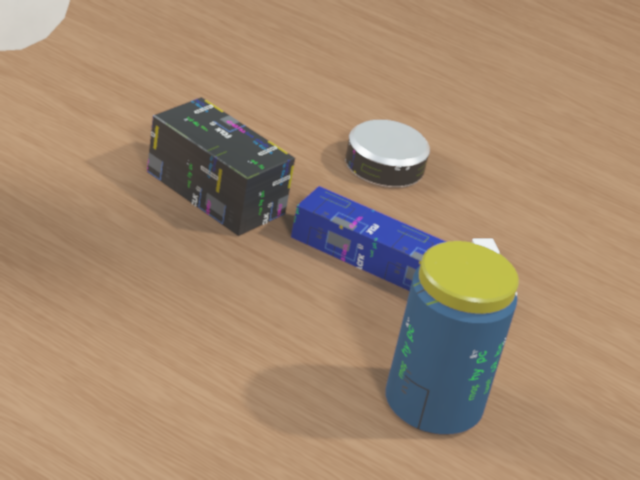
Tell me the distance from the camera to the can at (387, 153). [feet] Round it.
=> 5 ft.
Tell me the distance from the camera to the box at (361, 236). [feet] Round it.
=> 4 ft.
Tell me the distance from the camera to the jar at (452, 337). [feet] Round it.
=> 4 ft.
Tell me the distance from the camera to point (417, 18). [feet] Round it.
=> 6 ft.
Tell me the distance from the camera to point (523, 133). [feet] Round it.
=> 5 ft.
